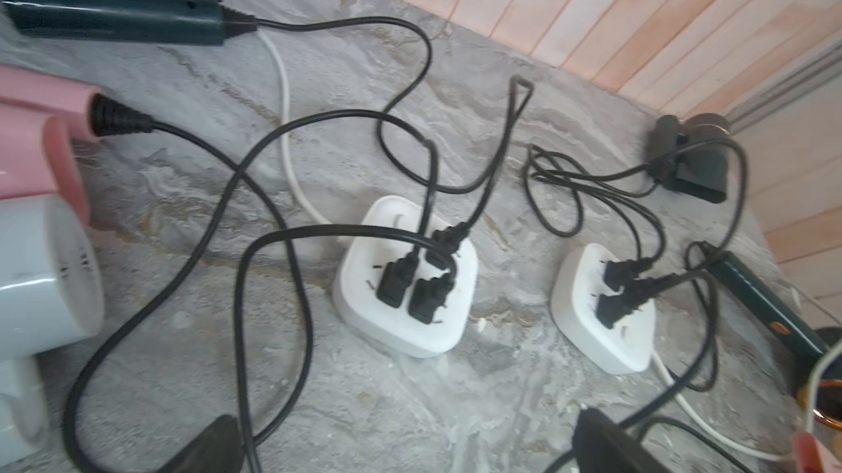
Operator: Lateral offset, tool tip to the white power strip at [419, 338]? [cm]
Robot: Roughly 0.7 centimetres right.
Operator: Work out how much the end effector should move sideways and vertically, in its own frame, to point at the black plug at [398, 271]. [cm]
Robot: Move 0.6 centimetres left and 2.8 centimetres down.
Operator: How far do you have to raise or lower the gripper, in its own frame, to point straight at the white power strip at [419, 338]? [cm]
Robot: It's 7.2 centimetres down in the gripper's frame.
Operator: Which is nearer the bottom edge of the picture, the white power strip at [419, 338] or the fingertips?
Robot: The fingertips are nearer the bottom of the picture than the white power strip at [419, 338].
